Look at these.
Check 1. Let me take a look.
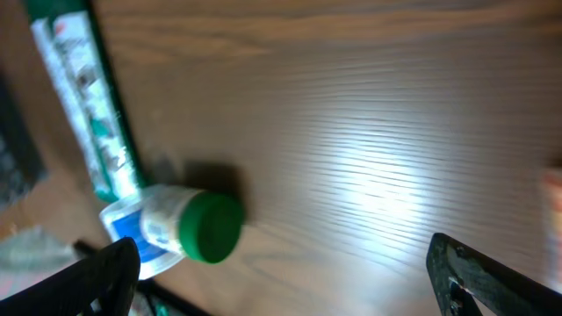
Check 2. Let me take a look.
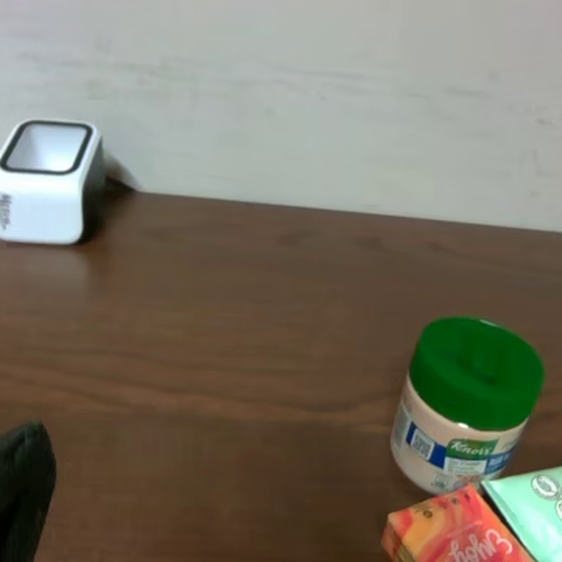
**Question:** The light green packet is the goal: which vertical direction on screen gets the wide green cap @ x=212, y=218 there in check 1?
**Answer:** Up

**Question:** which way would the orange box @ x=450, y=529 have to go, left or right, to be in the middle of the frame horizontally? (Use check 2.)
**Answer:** Left

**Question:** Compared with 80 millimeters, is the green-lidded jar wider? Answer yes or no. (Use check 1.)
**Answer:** No

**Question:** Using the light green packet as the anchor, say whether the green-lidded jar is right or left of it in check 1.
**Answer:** Right

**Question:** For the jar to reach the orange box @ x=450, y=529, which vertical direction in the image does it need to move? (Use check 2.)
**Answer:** Down

